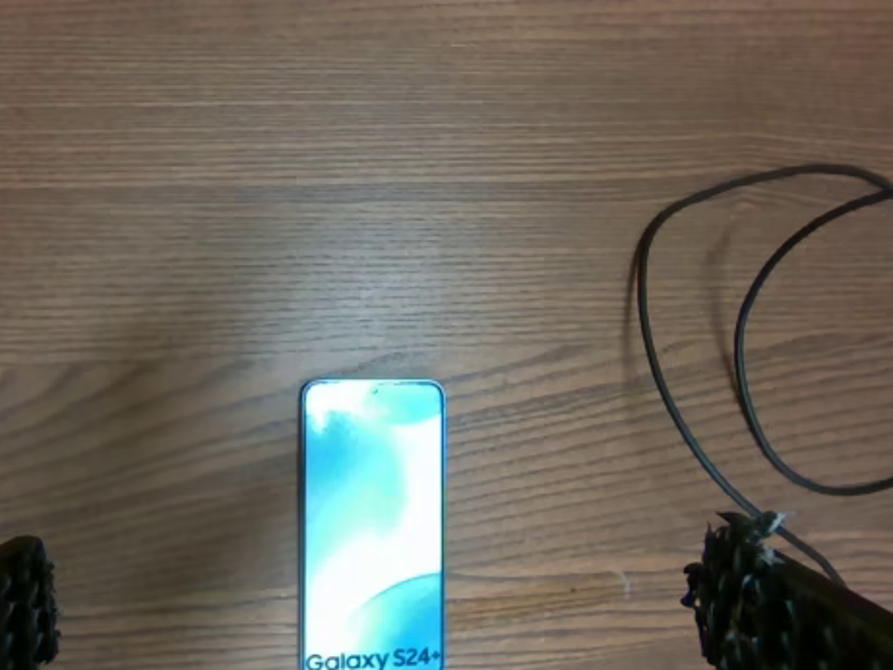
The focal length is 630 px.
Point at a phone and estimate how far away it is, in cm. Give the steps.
Location: (372, 419)
Opposite edges: (301, 534), (442, 534)
Apparent span = 442 − 301 = 141 px
Real span ≈ 7.4 cm
Distance = focal length × real span ÷ apparent span = 630 × 7.4 ÷ 141 = 33.1 cm
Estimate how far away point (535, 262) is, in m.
0.356
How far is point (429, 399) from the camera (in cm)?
33.4
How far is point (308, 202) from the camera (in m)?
0.337
